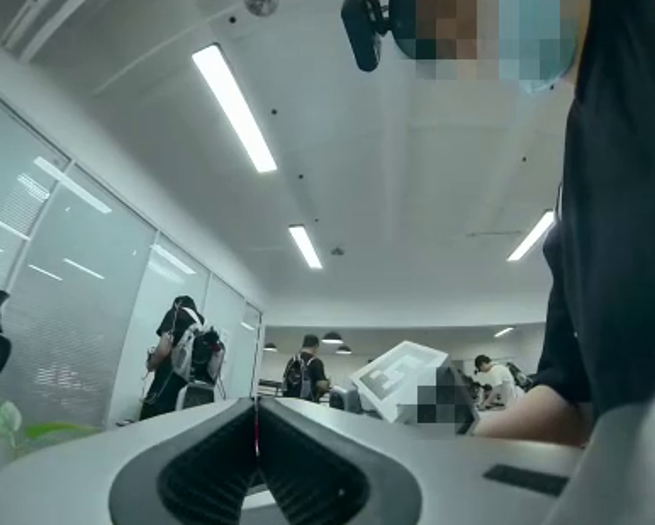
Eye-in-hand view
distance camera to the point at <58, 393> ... 1.03 m.
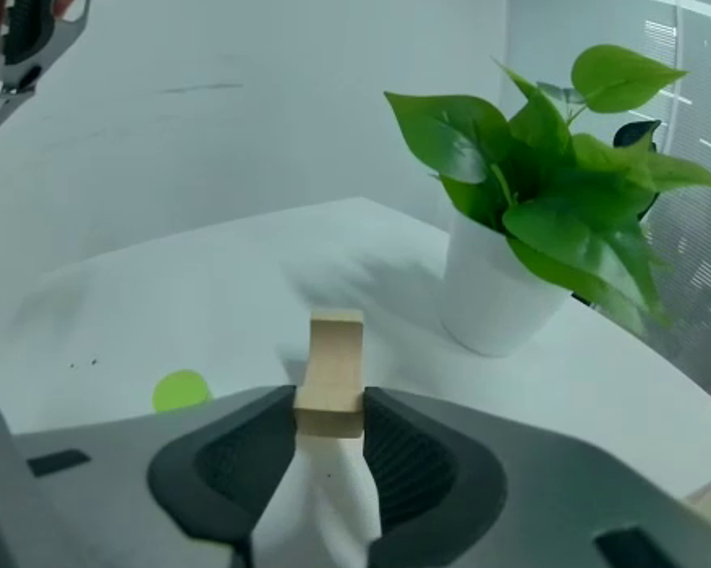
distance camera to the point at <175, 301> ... 0.20 m.
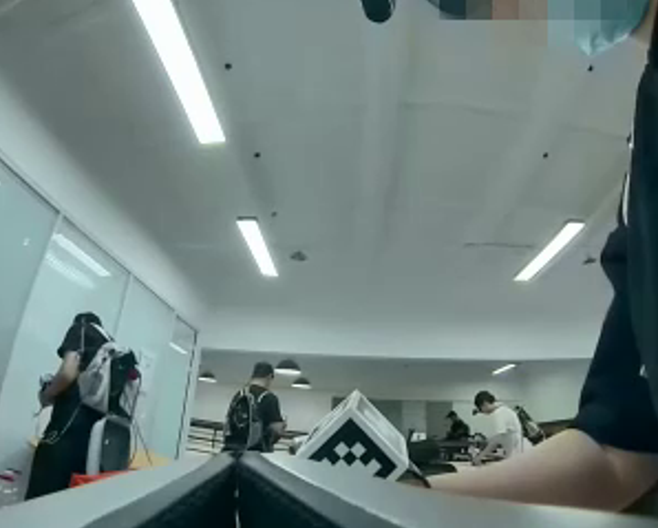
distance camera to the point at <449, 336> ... 5.44 m.
